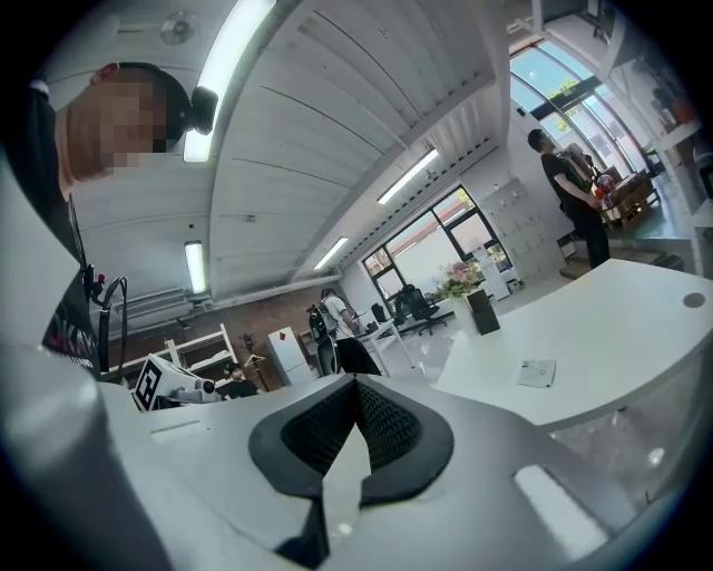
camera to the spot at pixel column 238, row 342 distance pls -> The spot at pixel column 238, row 342 sits about 10.0 ft away.
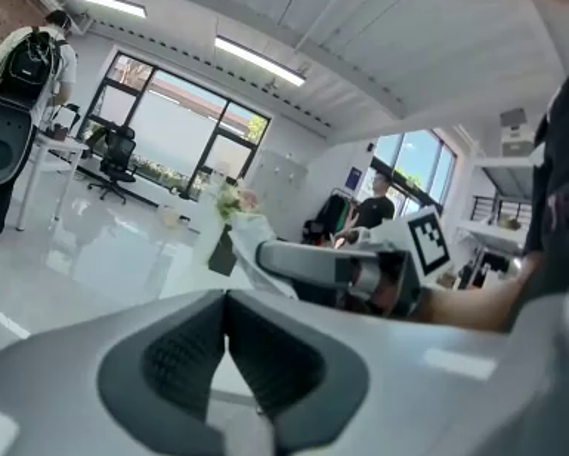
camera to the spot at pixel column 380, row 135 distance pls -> The spot at pixel column 380, row 135 sits about 10.5 ft away.
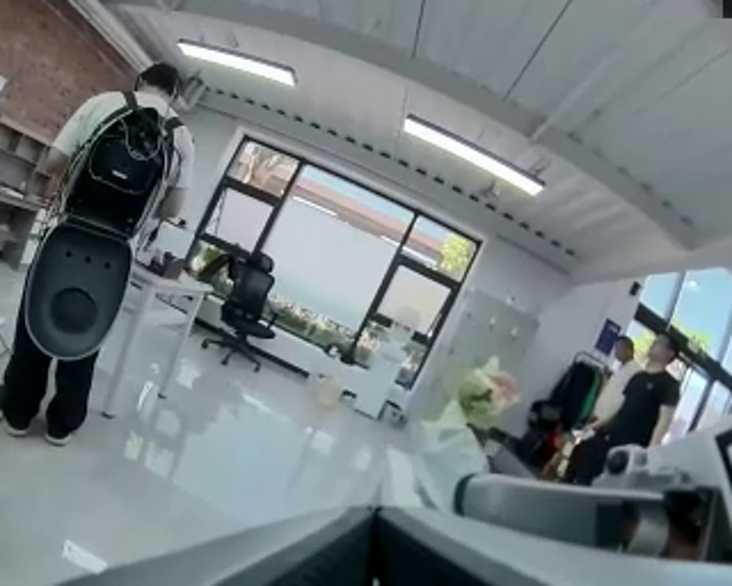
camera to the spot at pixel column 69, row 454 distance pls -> The spot at pixel column 69, row 454 sits about 3.5 ft away.
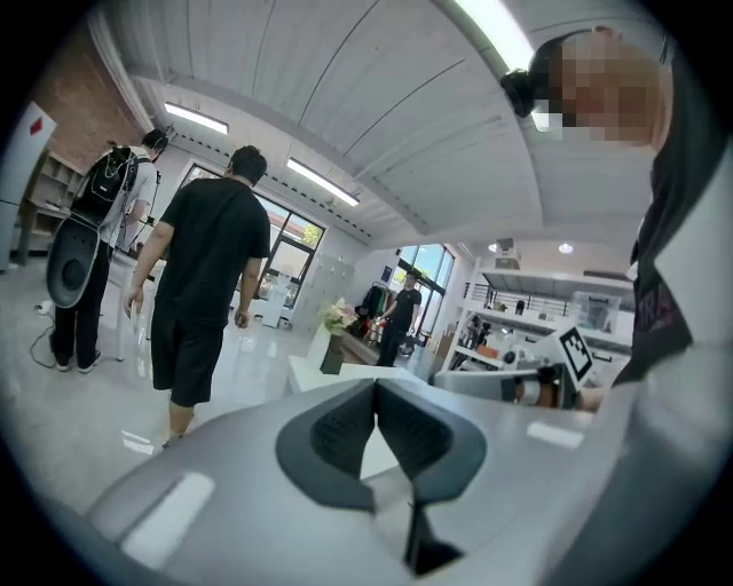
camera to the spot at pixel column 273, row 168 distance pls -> The spot at pixel column 273, row 168 sits about 8.3 ft away.
